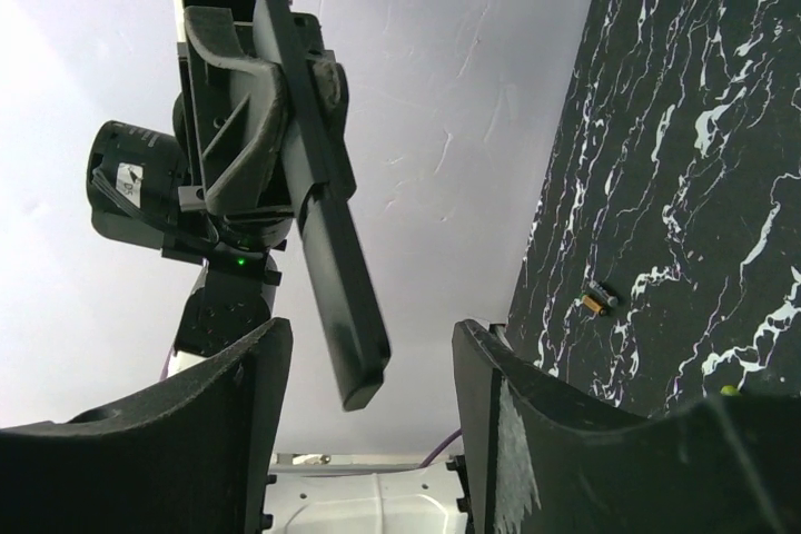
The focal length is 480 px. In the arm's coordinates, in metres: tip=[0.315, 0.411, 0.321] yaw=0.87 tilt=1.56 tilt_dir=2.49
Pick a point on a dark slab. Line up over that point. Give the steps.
Dark slab: pixel (703, 205)
Going straight down, the gripper lands at: (369, 329)
Gap right in the picture ≈ -0.095 m, ignoring height (the point only appears right of the landing spot because of the viewpoint)
Gap up in the picture ≈ 0.205 m
Picture right, in the arm's axes = (cos(yaw), sin(yaw)) = (cos(0.87), sin(0.87)) = (0.645, 0.764)
Picture up, in the arm's axes = (-sin(yaw), cos(yaw)) = (-0.764, 0.645)
Move = gap right × picture right + gap up × picture up = -0.095 × (0.645, 0.764) + 0.205 × (-0.764, 0.645) = (-0.218, 0.060) m
New position = tip + move = (0.315, 0.411) + (-0.218, 0.060) = (0.097, 0.471) m
Distance to move = √((-0.218)² + 0.060²) = 0.226 m
Already lined up (within 0.02 m)? 0.226 ≥ 0.02, so no
